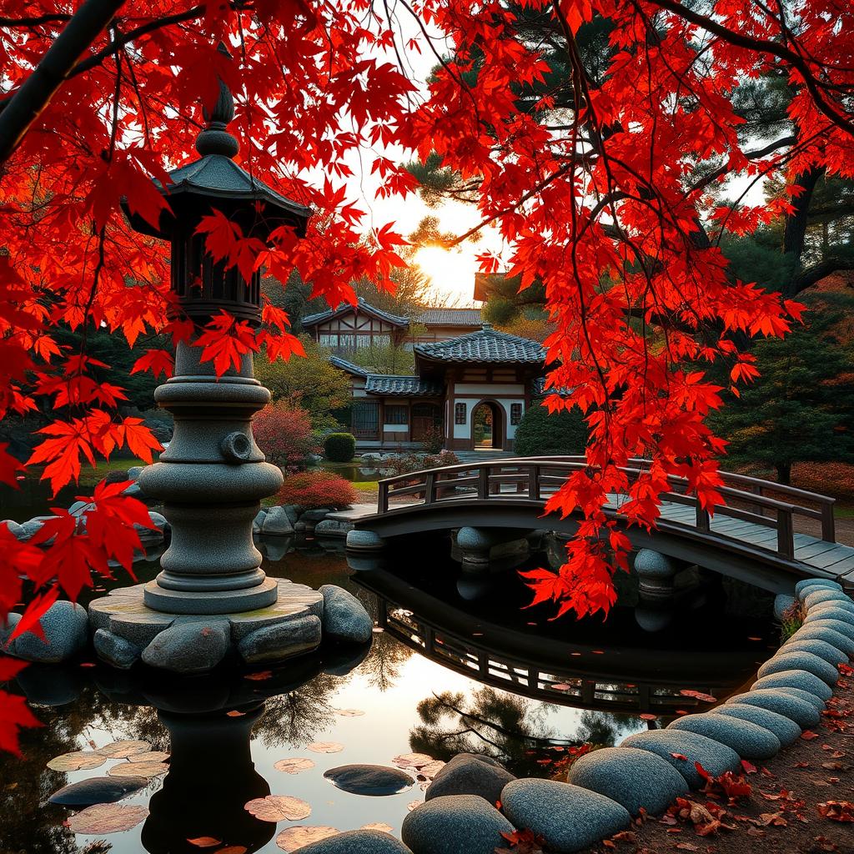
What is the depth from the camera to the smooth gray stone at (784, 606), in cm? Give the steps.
Edge pixels: (782, 594), (782, 621)
Actual size parallel to the image plane ≈ 28.8 cm
Apparent size = 621 - 594 = 27 px
Focal length ≈ 660 px
Depth = focal length × actual size / apparent size = 660 × 28.8 / 27 = 704.0 cm
